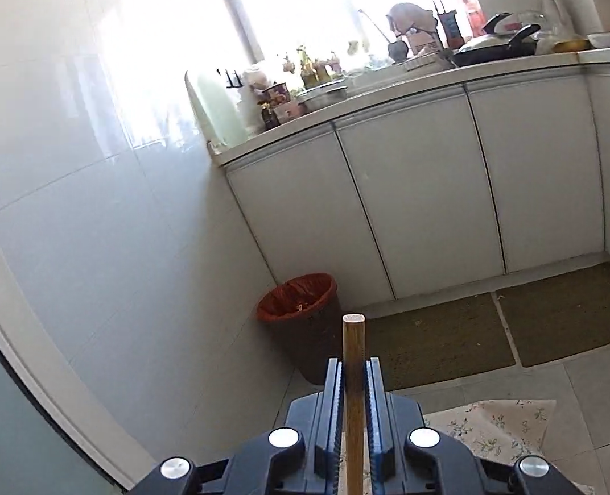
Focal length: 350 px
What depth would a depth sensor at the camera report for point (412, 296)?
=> 47.4 inches
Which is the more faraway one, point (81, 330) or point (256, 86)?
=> point (256, 86)
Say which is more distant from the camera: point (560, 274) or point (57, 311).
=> point (560, 274)
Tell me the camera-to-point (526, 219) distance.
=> 37.6 inches
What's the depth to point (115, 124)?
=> 29.1 inches
